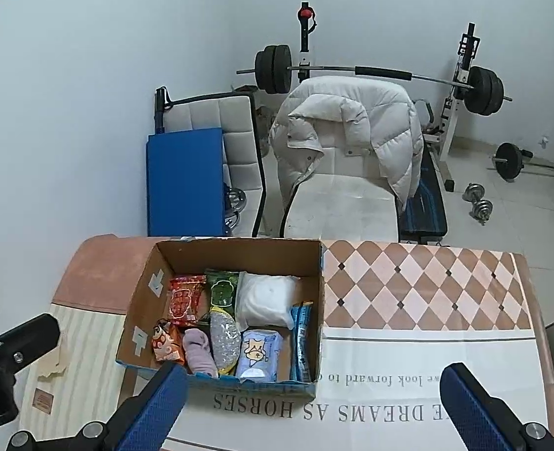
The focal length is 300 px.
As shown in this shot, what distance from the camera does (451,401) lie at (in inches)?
3.32

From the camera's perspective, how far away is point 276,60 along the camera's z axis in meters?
1.594

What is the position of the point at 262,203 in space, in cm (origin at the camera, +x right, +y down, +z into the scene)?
(-6.1, -9.2, 125.2)

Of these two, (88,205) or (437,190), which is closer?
(88,205)

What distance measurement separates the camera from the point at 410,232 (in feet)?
4.853

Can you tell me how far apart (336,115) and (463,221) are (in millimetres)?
1104

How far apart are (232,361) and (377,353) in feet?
0.853

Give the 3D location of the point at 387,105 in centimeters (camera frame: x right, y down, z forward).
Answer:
(40.0, -47.4, 104.9)

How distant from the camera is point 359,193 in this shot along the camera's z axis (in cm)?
121.9

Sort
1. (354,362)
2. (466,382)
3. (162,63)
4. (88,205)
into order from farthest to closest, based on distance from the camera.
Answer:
(162,63), (88,205), (354,362), (466,382)

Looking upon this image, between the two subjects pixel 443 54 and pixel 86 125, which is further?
pixel 443 54

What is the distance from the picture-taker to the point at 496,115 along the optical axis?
1866 mm

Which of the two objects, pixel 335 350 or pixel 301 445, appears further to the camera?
pixel 335 350

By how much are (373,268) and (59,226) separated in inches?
32.64

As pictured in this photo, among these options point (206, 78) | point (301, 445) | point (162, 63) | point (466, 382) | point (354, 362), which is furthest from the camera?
point (206, 78)

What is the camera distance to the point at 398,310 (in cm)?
54.2

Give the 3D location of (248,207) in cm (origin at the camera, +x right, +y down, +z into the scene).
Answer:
(-11.6, -7.3, 122.9)

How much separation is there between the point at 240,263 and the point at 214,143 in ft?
2.172

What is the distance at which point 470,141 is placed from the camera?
2090 mm

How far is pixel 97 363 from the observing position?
0.534 metres

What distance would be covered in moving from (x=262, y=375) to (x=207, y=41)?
167.5 centimetres

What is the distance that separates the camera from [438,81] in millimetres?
1541

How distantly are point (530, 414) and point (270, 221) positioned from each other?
126.2cm
